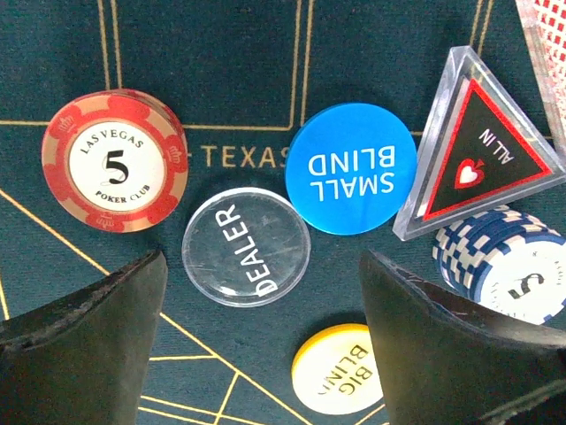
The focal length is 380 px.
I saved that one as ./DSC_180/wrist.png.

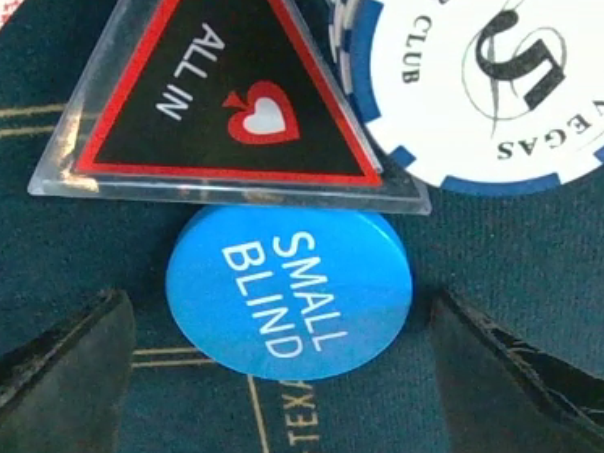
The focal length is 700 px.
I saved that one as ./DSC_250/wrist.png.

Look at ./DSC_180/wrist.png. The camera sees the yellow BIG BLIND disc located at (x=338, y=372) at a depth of 0.176 metres.
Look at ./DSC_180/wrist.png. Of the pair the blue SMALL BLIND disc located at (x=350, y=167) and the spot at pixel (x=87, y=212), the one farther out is the blue SMALL BLIND disc located at (x=350, y=167).
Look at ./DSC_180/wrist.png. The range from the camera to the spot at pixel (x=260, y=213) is 0.148 metres.
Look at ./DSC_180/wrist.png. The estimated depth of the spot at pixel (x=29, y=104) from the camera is 0.122 metres.
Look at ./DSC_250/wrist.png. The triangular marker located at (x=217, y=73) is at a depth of 0.109 metres.
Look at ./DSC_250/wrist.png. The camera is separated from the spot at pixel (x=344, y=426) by 0.176 metres.
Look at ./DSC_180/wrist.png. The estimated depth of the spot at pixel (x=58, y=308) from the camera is 0.087 metres.
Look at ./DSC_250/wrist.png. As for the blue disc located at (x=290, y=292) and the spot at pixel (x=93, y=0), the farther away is the blue disc located at (x=290, y=292).
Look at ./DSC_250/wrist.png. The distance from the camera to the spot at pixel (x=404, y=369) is 0.163 metres.
